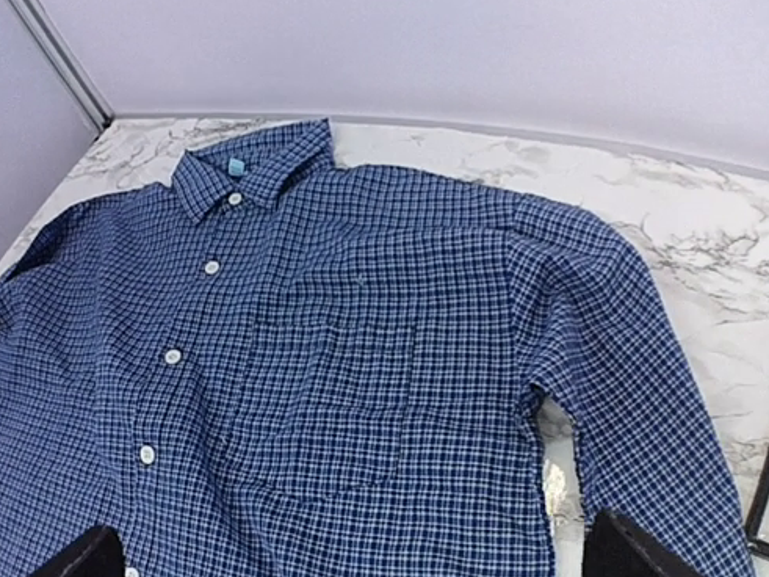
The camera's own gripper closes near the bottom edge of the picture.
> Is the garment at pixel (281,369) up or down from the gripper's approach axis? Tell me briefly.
Shift down.
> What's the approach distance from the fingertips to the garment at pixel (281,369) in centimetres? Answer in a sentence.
Projected onto the approach axis, the distance from the fingertips to the garment at pixel (281,369) comes to 25.7 cm.
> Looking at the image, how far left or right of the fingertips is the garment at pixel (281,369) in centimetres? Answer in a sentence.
With respect to the gripper tips, the lateral displacement of the garment at pixel (281,369) is 4.6 cm to the left.
